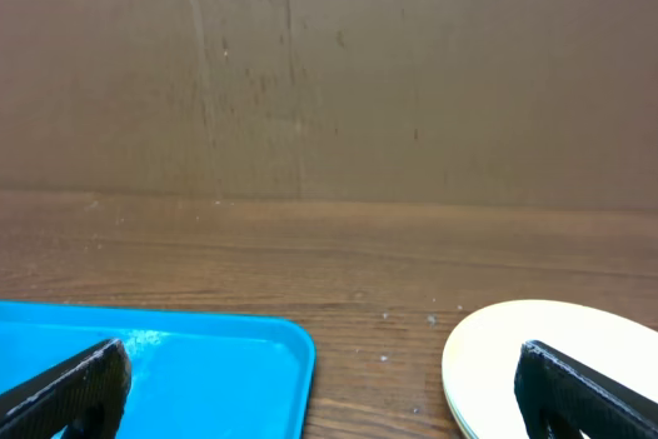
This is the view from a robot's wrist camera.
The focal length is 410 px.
[request] How far do the fingertips need to slide left or right to match up with the plates at (549, 327)?
[reply] 190 millimeters to the right
[request] Estimate how much forward motion is left before the fingertips come level with the plates at (549, 327).
[reply] about 195 millimeters
